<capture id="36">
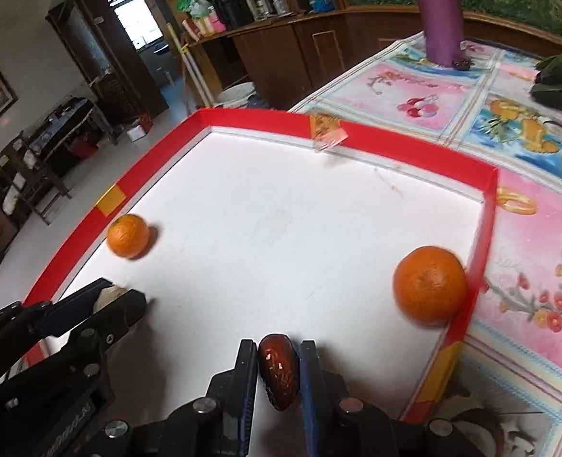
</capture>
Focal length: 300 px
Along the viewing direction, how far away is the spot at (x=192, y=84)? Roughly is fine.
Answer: around 183 cm
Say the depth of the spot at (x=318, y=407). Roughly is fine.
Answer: around 7 cm
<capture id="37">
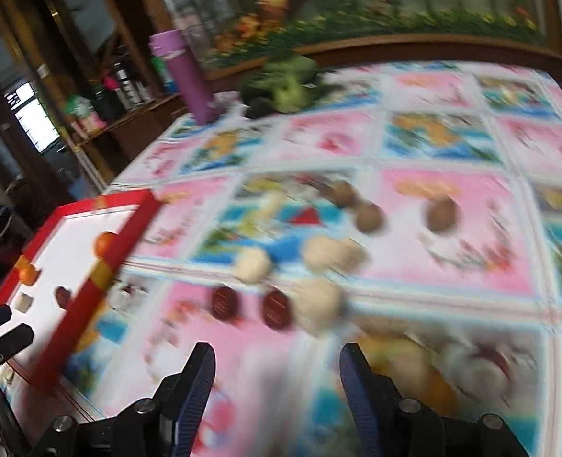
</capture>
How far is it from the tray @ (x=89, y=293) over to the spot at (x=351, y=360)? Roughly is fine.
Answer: around 25 cm
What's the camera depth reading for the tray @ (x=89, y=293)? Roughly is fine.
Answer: around 23 cm
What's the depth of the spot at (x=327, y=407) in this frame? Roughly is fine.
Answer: around 12 cm
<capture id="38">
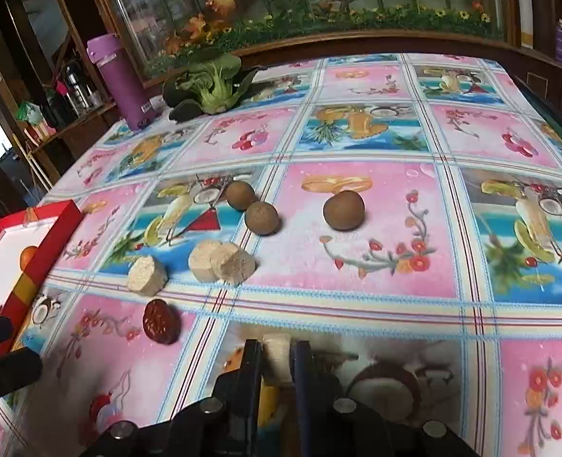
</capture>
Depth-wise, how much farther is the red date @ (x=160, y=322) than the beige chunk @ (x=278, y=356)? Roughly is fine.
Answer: around 3 cm
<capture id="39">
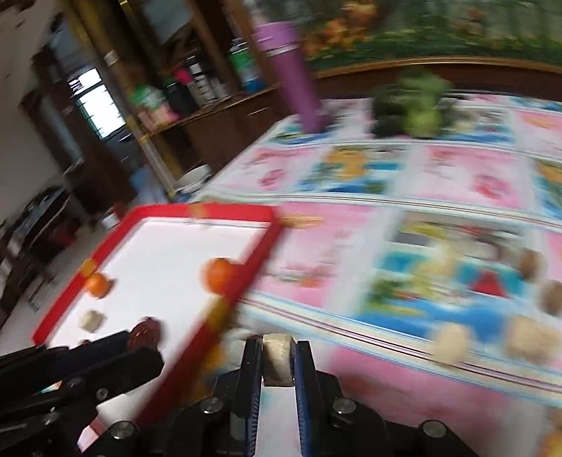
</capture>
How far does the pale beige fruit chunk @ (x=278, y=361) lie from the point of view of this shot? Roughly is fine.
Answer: around 11 cm
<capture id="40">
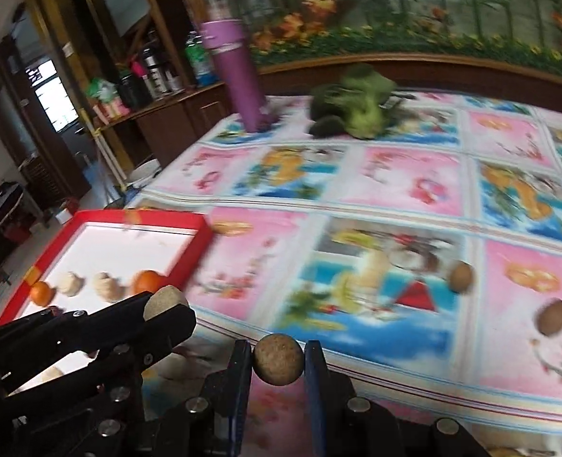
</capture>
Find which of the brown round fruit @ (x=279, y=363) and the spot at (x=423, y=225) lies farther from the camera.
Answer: the spot at (x=423, y=225)
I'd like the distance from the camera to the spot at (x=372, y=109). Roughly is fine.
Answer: around 35 cm
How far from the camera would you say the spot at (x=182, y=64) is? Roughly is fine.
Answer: around 132 cm
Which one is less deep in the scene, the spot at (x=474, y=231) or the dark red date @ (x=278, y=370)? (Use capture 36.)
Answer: the dark red date @ (x=278, y=370)
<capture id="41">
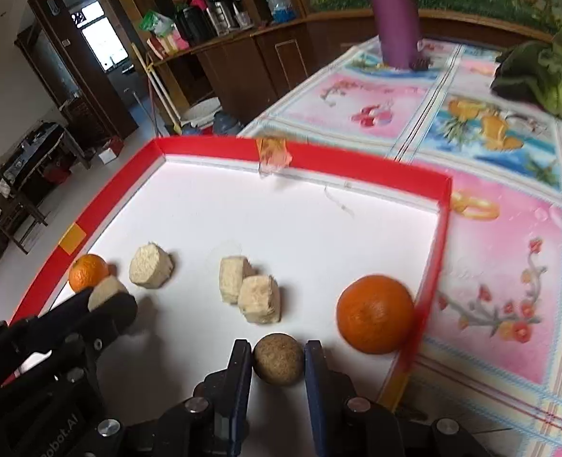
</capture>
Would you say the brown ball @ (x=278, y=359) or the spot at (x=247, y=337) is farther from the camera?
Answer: the spot at (x=247, y=337)
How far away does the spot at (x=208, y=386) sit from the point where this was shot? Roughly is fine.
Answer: around 8 cm
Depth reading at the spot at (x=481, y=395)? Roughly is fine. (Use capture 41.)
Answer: around 9 cm
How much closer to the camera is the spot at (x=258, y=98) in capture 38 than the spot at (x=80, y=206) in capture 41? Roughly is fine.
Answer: 180 cm
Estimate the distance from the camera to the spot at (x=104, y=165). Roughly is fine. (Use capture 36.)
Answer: around 264 cm
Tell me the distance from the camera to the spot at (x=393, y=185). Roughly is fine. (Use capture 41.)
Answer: around 17 cm
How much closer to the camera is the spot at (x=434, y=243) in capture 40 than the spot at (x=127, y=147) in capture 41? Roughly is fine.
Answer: 254 cm
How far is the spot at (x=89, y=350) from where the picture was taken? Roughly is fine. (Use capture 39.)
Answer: around 13 cm
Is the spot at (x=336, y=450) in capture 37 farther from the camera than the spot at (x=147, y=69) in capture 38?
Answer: no
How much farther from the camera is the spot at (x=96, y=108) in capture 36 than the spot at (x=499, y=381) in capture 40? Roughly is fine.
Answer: 261 cm
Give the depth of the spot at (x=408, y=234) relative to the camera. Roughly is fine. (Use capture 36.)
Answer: around 15 cm
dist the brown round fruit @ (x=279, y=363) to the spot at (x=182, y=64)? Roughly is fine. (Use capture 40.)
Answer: around 161 cm
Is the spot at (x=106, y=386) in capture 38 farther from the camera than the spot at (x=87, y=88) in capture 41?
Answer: no
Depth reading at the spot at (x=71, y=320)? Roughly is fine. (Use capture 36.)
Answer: around 13 cm
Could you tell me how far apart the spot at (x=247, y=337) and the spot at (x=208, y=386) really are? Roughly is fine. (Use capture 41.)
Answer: around 5 cm
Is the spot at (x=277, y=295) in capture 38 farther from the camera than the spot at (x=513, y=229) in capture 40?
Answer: no
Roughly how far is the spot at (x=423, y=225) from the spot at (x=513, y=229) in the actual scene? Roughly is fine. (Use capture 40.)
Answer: around 9 cm
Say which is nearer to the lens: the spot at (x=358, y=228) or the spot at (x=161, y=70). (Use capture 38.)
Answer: the spot at (x=358, y=228)
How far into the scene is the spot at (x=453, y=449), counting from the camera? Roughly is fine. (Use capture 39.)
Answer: around 5 cm
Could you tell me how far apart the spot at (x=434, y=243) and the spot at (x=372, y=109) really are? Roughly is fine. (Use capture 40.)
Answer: around 21 cm
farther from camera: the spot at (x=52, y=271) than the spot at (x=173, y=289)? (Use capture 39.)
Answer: yes
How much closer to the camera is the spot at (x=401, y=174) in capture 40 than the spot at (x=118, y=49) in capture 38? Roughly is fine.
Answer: 11 cm
